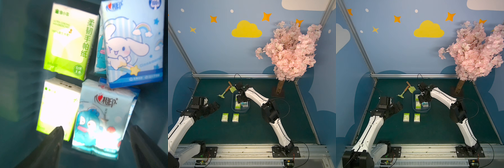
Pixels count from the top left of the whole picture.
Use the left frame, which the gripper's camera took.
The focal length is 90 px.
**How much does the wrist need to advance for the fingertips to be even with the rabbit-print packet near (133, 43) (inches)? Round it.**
1 in

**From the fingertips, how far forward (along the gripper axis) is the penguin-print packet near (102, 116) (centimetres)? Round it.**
1 cm

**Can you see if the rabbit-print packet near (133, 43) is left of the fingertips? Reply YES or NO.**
NO

